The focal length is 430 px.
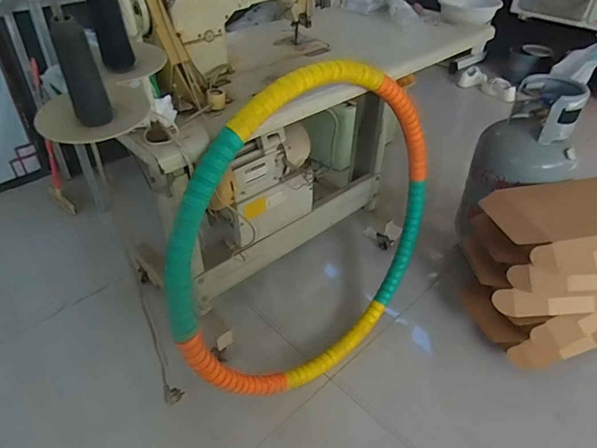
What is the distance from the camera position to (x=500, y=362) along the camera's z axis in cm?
133.6

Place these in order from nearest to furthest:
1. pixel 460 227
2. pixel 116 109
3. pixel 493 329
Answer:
pixel 116 109
pixel 493 329
pixel 460 227

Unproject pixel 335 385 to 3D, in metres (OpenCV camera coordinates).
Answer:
(0.111, 0.487, 1.300)

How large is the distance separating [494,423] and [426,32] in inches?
47.44

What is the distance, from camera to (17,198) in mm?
1916

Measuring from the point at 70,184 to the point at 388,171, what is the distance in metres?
1.538

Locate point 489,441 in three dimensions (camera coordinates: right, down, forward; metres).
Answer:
(0.542, 0.616, 1.226)

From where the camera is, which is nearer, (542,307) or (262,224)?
(262,224)

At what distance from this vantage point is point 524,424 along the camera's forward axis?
4.083 ft

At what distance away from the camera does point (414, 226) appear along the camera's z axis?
4.537 feet

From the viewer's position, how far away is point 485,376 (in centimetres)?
131.5

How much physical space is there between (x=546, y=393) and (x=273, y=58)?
123.3 cm

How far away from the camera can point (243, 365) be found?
4.910ft

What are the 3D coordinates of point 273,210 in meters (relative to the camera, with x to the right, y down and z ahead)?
(-0.066, -0.035, 1.126)

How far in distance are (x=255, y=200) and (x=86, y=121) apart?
59.4cm

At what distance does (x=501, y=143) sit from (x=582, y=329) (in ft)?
2.049

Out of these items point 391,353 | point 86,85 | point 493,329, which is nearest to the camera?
point 86,85

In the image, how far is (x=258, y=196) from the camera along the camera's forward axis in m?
1.073

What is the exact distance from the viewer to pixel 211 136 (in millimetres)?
838

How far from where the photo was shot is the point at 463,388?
130.3 cm

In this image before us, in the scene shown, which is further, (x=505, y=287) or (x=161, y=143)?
(x=505, y=287)

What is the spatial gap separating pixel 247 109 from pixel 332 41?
608 millimetres

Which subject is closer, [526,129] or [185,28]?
[185,28]
